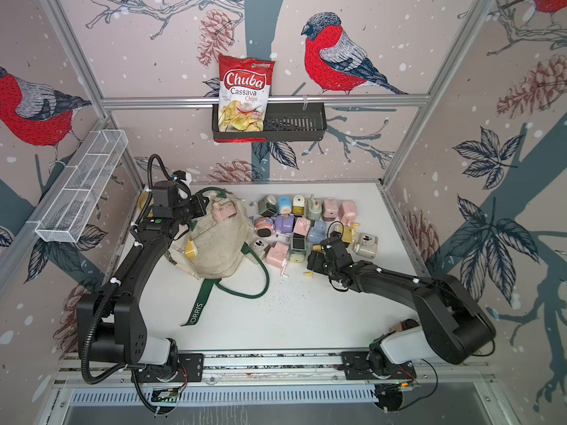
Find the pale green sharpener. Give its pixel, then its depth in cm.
(314, 212), 104.7 cm
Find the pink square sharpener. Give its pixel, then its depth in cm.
(348, 210), 103.5 cm
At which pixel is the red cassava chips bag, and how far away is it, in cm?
(243, 100), 86.3 cm
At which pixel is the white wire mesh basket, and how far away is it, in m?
(61, 223), 0.702 m
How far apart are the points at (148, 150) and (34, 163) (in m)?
0.485
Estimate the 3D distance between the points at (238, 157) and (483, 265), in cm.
94.0
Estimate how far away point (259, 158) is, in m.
1.193
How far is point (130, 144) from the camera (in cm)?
111.3
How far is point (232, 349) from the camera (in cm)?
79.5
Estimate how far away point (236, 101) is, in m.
0.865
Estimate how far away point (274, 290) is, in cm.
89.9
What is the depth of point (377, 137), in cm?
109.5
